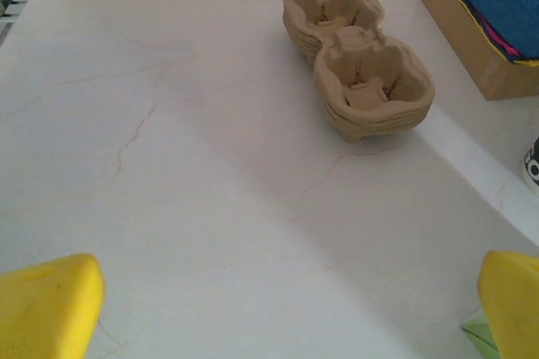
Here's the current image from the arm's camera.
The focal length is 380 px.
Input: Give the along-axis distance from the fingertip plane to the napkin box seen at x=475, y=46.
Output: 36.8 cm.
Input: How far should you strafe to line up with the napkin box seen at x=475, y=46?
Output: Right 21.9 cm.
